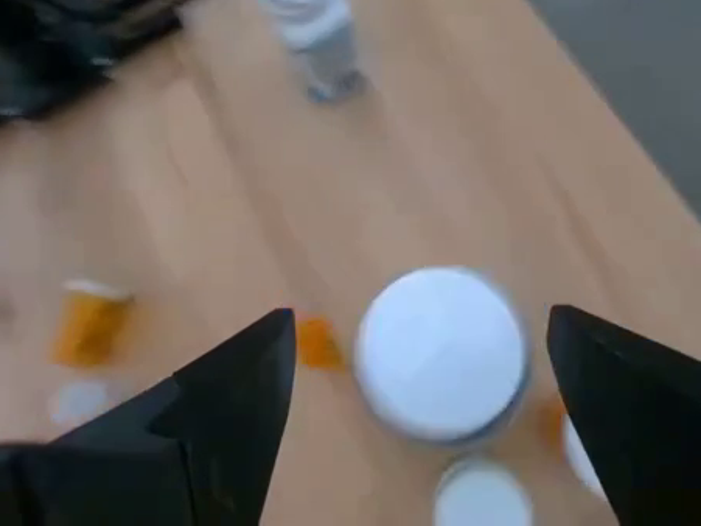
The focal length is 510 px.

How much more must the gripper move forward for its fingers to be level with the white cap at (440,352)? 65 mm
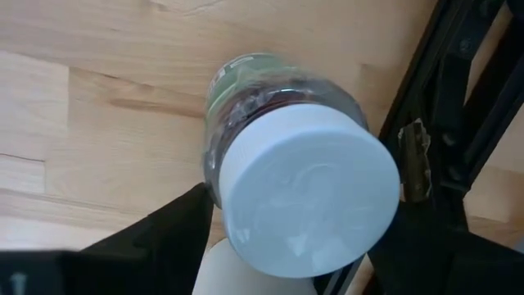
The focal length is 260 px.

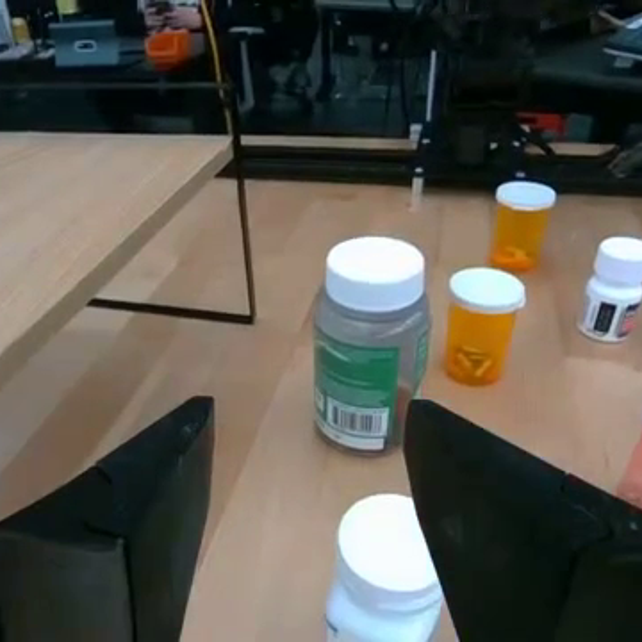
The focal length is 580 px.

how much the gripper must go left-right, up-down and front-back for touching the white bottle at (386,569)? 32 mm right, 88 mm down, 59 mm forward
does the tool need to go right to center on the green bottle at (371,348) yes
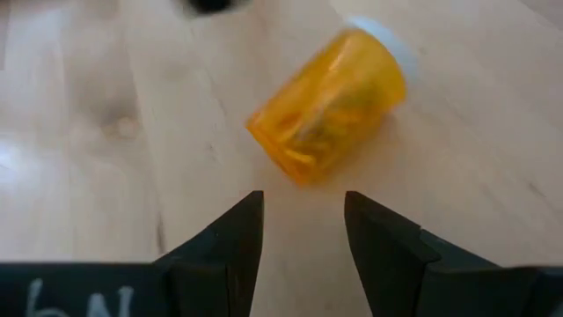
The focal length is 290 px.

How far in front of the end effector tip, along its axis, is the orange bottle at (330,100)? 23 mm
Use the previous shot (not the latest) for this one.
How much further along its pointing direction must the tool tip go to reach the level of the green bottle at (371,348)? 185 mm
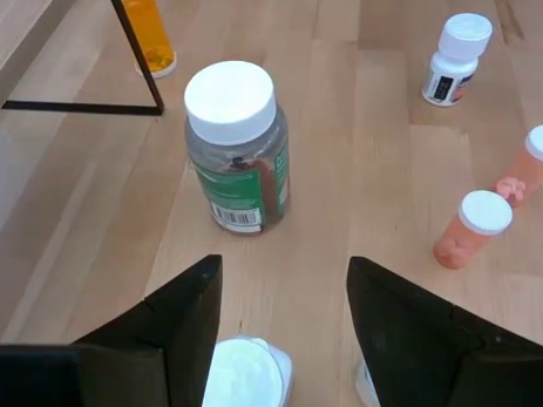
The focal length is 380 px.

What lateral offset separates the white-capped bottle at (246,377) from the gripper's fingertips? 12 mm left
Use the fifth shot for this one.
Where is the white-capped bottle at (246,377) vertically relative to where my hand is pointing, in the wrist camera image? 69 mm down
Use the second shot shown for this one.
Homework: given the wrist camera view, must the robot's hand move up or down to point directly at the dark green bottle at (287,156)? up
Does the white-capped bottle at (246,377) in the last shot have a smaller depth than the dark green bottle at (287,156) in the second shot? no
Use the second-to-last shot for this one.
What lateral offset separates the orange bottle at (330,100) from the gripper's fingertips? 9 mm right
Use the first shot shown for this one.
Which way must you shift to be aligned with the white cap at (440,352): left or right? right
